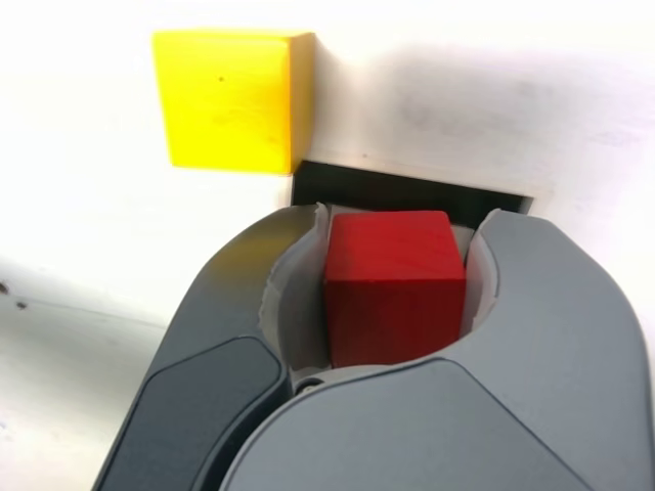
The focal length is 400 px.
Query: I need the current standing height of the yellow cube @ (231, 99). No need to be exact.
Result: about 40mm
